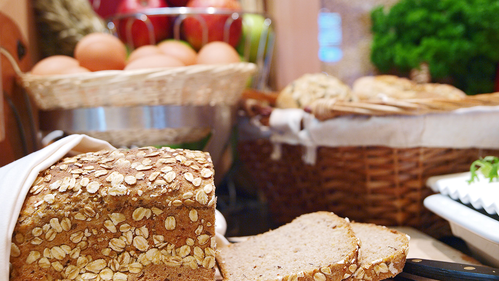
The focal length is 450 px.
Seen from the camera, which is farther off, the bread roll @ (400,89) or the metal stand?
the bread roll
How long is it, the brown egg @ (154,62)?
0.059 metres
What's the biggest dimension of the metal stand?
0.188 metres
Work out which of the wire fruit basket @ (179,16) and the wicker basket @ (142,86) is closer to the camera.
the wicker basket
